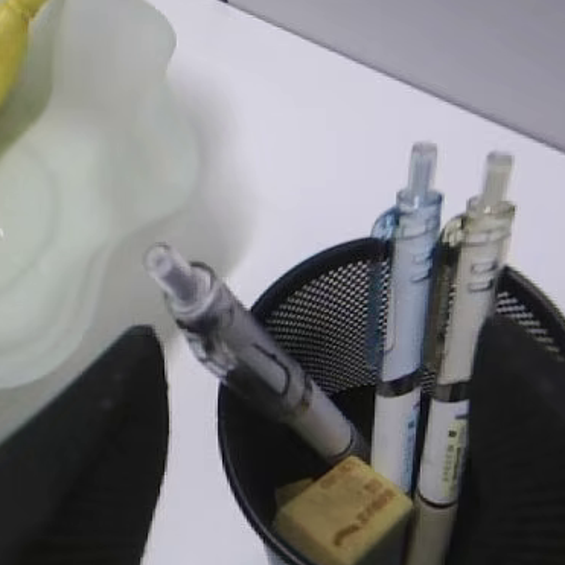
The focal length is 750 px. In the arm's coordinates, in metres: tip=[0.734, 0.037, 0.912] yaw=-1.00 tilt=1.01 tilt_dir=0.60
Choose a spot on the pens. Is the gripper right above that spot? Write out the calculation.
Pens: at (408, 322)
Spot straight below the gripper: (333, 482)
Gap right in the picture ≈ 0.017 m
Gap up in the picture ≈ 0.022 m
Picture right, in the arm's axes = (cos(yaw), sin(yaw)) = (cos(-1.00), sin(-1.00)) = (0.540, -0.841)
Picture up, in the arm's axes = (-sin(yaw), cos(yaw)) = (0.841, 0.540)
Move = gap right × picture right + gap up × picture up = 0.017 × (0.540, -0.841) + 0.022 × (0.841, 0.540) = (0.028, -0.002) m
New position = tip + move = (0.734, 0.037) + (0.028, -0.002) = (0.762, 0.035) m
Length of the move = √(0.028² + (-0.002)²) = 0.028 m
Lined up (within 0.02 m)? 0.028 ≥ 0.02, so no
